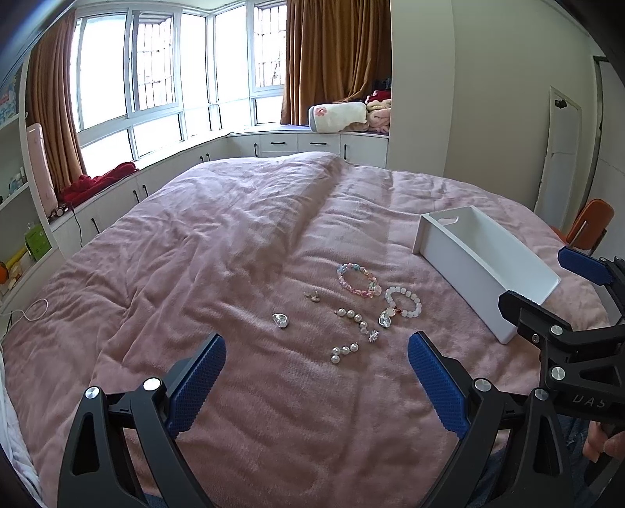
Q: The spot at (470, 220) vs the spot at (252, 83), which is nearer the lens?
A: The spot at (470, 220)
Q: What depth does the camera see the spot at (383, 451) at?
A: 0.215 meters
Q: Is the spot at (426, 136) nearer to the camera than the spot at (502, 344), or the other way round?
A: The spot at (502, 344)
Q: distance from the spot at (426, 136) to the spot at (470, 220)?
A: 1.035 meters
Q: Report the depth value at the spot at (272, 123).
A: 2.237 meters
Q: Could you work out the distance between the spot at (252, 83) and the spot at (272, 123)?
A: 0.568 meters
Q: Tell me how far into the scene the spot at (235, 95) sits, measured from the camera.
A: 2.136 meters
